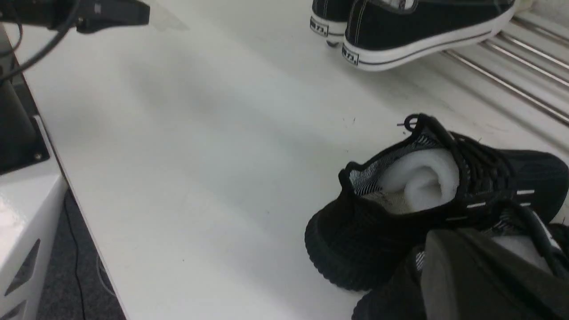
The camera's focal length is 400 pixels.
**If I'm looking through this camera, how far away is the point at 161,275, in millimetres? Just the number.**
346

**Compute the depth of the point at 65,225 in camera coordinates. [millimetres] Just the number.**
395

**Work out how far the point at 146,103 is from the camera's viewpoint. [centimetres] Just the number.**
51.2

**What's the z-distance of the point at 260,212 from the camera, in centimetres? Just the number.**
39.4

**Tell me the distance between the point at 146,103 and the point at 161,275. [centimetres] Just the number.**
24.9

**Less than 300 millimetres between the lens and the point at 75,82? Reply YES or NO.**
NO.

